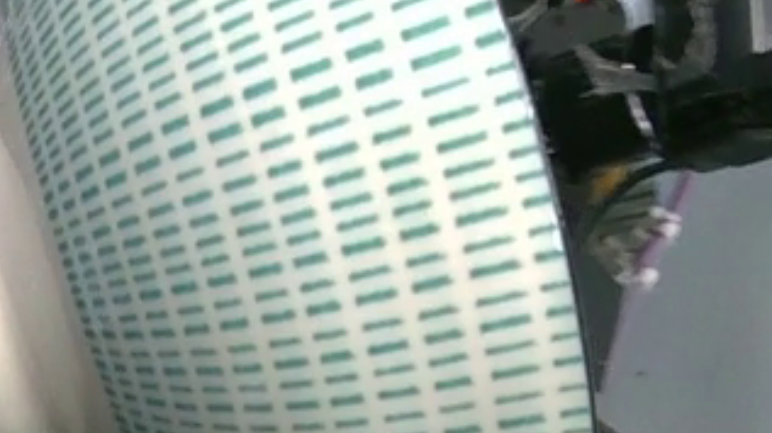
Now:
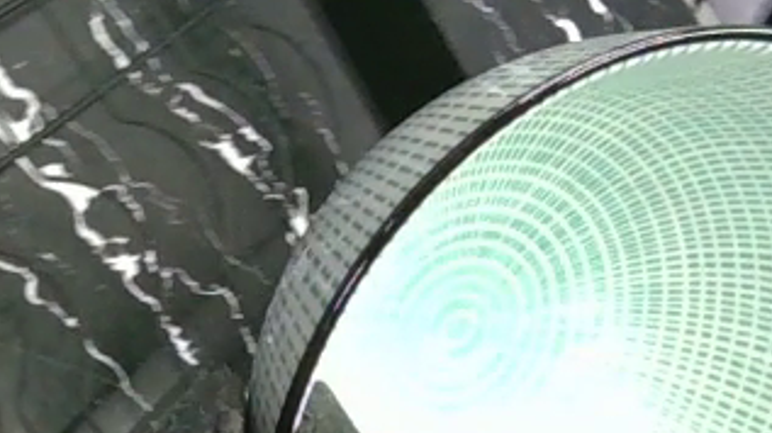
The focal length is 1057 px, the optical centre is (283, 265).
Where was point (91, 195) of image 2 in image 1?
out of view
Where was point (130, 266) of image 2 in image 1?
out of view
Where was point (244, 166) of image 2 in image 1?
out of view
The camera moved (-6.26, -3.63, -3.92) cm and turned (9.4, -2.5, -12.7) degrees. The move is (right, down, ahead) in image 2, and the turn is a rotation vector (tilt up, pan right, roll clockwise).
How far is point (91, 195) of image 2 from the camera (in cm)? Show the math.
Match in image 1: out of view, so can't triangulate
Estimated depth ≈ 35.9 cm
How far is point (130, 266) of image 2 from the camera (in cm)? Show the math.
Match in image 1: out of view, so can't triangulate
Estimated depth ≈ 36.4 cm
